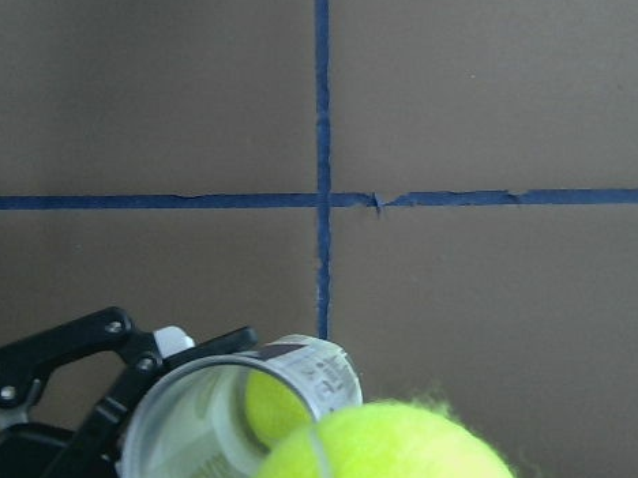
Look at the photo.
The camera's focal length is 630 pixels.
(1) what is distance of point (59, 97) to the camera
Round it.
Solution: 47 cm
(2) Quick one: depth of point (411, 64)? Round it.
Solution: 44 cm
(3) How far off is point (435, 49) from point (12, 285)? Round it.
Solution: 35 cm
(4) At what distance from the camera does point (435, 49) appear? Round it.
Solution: 44 cm
